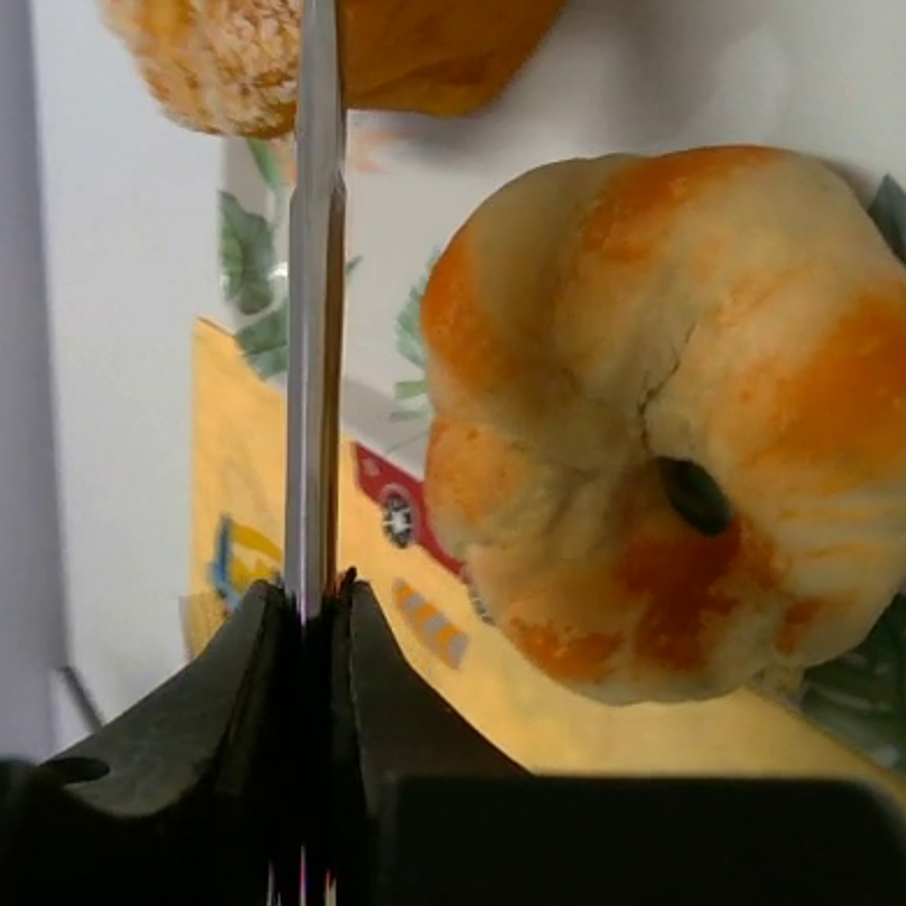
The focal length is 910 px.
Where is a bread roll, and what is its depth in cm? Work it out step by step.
Pixel: (703, 425)
Opposite edges: (679, 152), (728, 694)
Apparent size = √((728 − 679)² + (694 − 152)²) = 544 px
Physical size ≈ 9.9 cm
Distance = focal length × physical size / apparent size = 910 × 9.9 / 544 = 16.6 cm
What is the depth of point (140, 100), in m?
0.46
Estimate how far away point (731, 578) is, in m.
0.17
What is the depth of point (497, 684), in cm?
27.8
